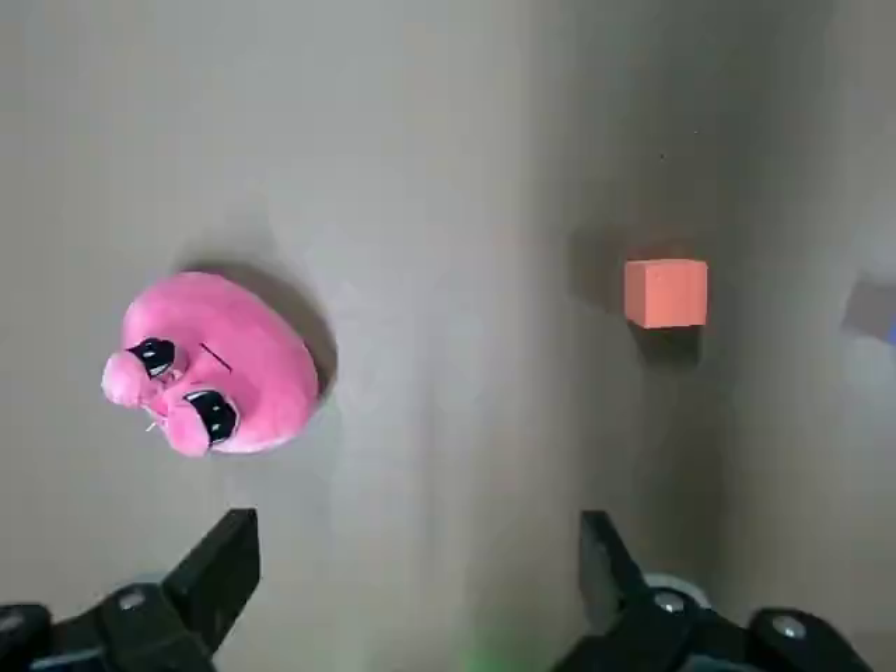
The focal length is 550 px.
Width of the orange foam square block at pixel column 664, row 287 please. A rough figure will do.
=> 8 cm
